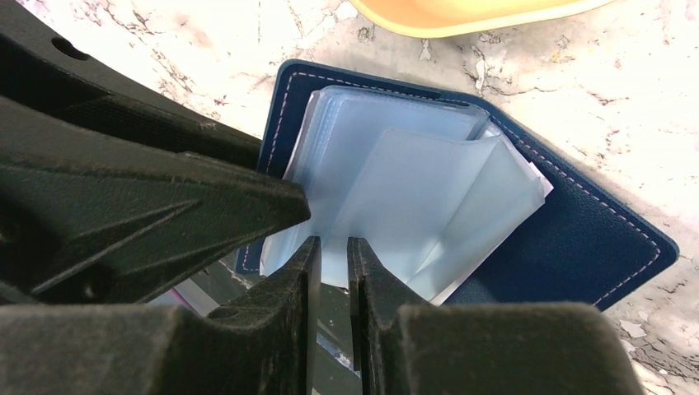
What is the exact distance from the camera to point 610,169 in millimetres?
124

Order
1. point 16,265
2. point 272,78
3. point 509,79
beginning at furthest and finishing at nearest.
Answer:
point 272,78, point 509,79, point 16,265

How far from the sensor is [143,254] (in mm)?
112

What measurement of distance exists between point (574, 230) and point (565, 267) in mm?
17

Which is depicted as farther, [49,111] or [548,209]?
[548,209]

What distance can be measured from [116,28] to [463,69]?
267 mm

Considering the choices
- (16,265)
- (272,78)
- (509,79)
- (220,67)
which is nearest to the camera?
(16,265)

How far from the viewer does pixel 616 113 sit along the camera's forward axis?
0.384ft

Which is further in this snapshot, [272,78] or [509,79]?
[272,78]

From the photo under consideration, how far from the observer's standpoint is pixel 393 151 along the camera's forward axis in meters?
0.128

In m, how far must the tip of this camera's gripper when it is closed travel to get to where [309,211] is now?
0.028

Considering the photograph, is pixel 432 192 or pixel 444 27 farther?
pixel 432 192

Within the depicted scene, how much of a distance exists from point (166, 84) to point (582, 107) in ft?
0.846

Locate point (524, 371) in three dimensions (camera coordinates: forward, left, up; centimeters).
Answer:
(3.0, -1.5, -1.5)

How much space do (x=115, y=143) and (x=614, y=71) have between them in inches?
5.88

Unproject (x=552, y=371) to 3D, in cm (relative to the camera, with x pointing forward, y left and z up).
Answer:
(3.0, -1.7, -1.5)

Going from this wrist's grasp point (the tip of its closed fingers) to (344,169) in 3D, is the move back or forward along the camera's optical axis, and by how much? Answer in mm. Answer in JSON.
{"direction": "back", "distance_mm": 21}

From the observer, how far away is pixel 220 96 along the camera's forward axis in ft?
0.750

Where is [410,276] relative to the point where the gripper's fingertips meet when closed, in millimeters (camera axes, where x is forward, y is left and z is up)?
(14, -34, -17)

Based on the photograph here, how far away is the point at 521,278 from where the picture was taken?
0.155 m

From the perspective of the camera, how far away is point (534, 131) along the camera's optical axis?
0.133 m

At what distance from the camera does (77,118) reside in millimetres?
103

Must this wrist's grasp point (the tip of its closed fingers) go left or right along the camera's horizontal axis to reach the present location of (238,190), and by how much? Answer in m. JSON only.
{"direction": "left", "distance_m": 0.028}

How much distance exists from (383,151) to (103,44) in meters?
0.287

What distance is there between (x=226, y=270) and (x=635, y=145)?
0.947 ft

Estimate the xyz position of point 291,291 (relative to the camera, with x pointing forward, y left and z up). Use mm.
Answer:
(87, 15, -22)

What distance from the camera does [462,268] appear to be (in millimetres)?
147
